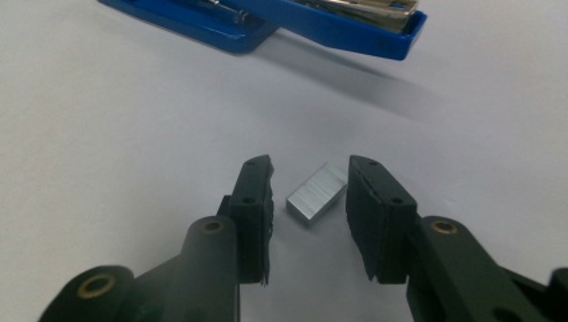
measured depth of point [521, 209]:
12 cm
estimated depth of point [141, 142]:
13 cm
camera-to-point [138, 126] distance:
14 cm
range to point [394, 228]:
7 cm
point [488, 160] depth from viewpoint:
13 cm
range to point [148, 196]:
12 cm
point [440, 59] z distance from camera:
17 cm
